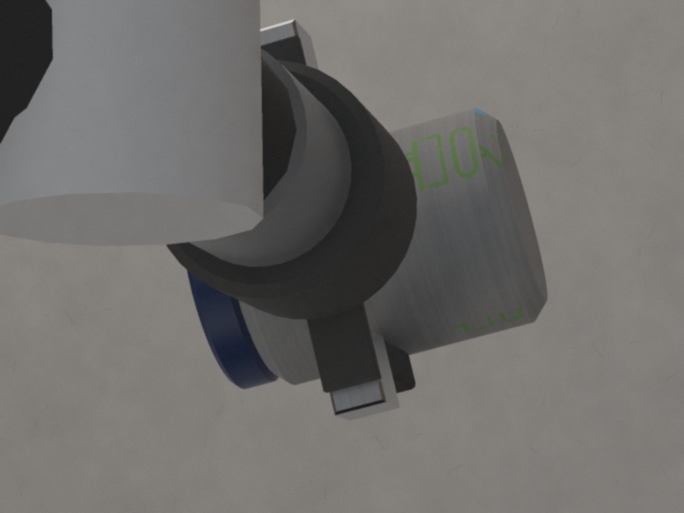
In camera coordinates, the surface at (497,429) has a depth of 5.5 ft.
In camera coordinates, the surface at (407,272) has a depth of 2.3 ft.
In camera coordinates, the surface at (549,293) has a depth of 5.6 ft.
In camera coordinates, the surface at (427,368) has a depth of 5.5 ft.
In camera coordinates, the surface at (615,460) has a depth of 5.5 ft.
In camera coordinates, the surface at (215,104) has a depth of 1.5 ft.
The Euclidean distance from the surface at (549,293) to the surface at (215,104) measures 4.1 ft.
